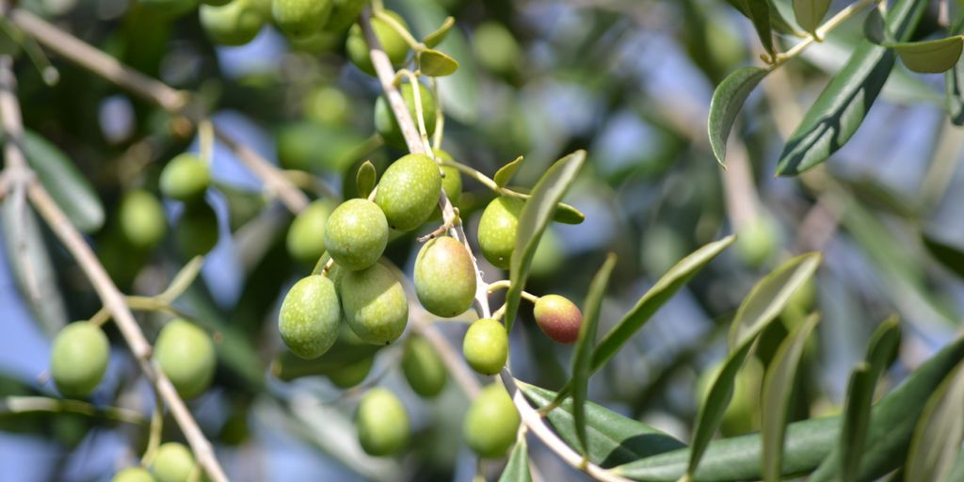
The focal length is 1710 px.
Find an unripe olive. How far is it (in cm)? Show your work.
Pixel: (374, 305)
Edge pixels: (361, 270), (390, 343)
Apparent size = sqrt((390 - 361)^2 + (343 - 270)^2) = 79 px
Actual size: about 2.0 cm
Distance = focal length * actual size / apparent size = 1710 * 2.0 / 79 = 43.3 cm
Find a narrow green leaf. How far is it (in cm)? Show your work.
Pixel: (588, 347)
Edge pixels: (583, 453), (611, 252)
Apparent size = sqrt((611 - 583)^2 + (453 - 252)^2) = 203 px
Actual size: about 4.8 cm
Distance = focal length * actual size / apparent size = 1710 * 4.8 / 203 = 40.4 cm
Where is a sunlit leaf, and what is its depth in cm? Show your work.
Pixel: (730, 105)
Edge pixels: (714, 154), (747, 67)
Apparent size = sqrt((747 - 714)^2 + (154 - 67)^2) = 93 px
Actual size: about 2.5 cm
Distance = focal length * actual size / apparent size = 1710 * 2.5 / 93 = 46.0 cm
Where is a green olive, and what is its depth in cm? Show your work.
Pixel: (310, 316)
Edge pixels: (304, 358), (316, 275)
Apparent size = sqrt((316 - 304)^2 + (358 - 275)^2) = 84 px
Actual size: about 2.1 cm
Distance = focal length * actual size / apparent size = 1710 * 2.1 / 84 = 42.8 cm
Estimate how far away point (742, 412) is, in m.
0.68
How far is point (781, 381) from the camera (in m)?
0.40
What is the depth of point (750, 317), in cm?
40.6
